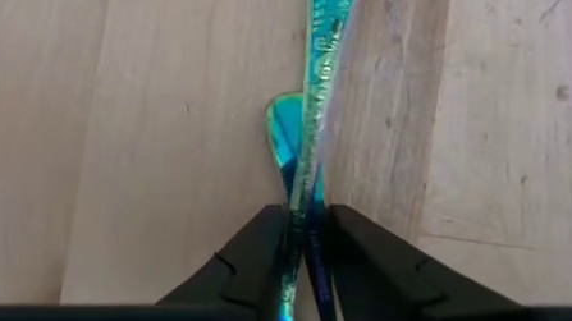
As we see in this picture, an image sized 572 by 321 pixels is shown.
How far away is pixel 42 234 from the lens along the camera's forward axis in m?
0.108

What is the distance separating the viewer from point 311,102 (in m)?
0.108

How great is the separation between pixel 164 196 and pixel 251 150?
0.086 feet

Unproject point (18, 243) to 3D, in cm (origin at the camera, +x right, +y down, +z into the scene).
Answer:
(-7.2, 2.2, 10.7)

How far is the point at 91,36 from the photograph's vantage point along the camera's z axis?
0.108m

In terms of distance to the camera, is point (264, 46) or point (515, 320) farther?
point (264, 46)

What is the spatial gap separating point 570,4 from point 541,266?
70mm

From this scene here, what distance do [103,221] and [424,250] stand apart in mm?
85

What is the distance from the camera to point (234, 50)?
109 mm

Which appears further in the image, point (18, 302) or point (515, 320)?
point (18, 302)

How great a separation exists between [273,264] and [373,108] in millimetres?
54

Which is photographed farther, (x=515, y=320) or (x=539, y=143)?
(x=539, y=143)

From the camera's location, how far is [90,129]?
0.354ft

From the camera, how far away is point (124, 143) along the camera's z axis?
0.108 meters

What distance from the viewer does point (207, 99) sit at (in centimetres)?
10.9

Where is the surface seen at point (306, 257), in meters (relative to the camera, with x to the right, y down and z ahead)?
(0.005, 0.024, 0.105)

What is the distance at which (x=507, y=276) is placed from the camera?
111mm

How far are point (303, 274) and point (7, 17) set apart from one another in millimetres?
106

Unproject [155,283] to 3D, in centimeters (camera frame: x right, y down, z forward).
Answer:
(-3.5, 3.2, 10.8)

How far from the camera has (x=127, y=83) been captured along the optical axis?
0.108 meters
